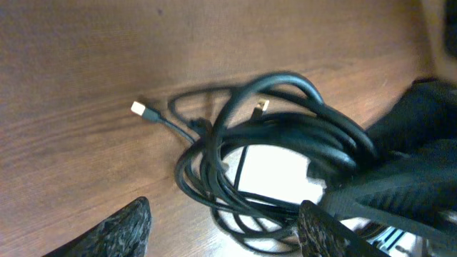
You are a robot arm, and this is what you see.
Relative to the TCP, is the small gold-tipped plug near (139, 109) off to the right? No.
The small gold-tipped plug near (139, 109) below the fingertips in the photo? No.
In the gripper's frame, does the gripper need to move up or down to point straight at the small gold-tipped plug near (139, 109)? Down.
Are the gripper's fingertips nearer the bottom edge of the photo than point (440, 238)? No.
